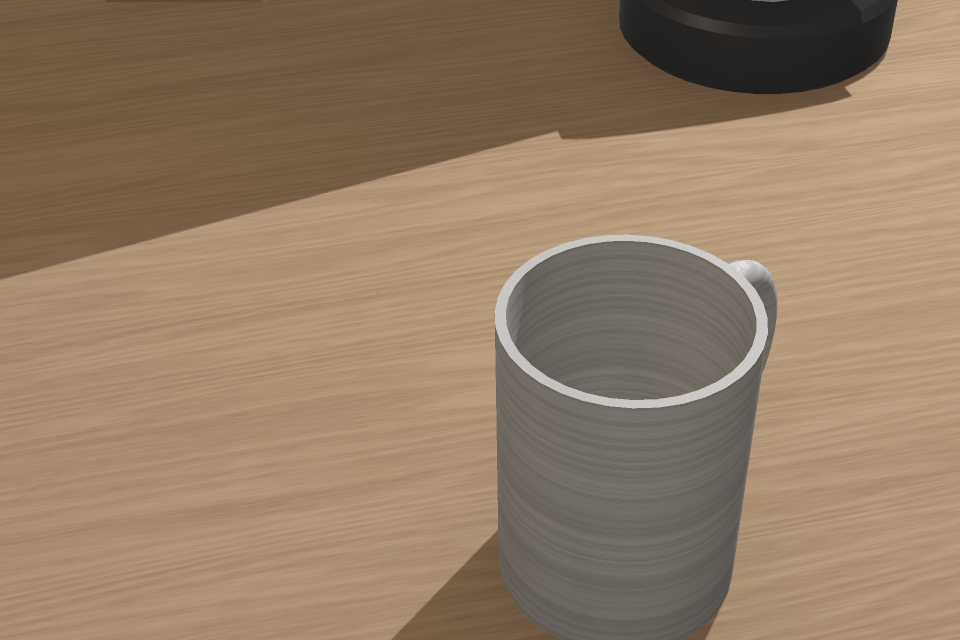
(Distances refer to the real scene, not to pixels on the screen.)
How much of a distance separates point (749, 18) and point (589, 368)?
0.269 m

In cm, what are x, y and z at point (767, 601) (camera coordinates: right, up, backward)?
(8.7, -8.5, -42.3)

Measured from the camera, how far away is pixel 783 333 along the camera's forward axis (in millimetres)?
518

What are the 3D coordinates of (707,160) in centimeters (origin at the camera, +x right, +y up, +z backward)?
(9.9, 6.9, -60.9)

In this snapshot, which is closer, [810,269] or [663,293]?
[663,293]

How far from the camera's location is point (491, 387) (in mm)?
499

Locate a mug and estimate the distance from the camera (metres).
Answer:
(624, 472), 0.361 metres

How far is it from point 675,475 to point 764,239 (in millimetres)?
222

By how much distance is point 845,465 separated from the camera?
0.466 metres

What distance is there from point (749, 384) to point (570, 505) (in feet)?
0.190

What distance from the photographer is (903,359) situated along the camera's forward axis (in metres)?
0.506

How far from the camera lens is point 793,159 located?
23.93 inches

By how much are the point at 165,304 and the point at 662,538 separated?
0.243 m

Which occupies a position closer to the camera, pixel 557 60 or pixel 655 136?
pixel 655 136

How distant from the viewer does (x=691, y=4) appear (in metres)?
0.646

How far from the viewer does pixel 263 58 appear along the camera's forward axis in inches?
27.00

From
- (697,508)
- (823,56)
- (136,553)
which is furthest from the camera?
(823,56)

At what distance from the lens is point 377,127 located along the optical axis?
635 mm
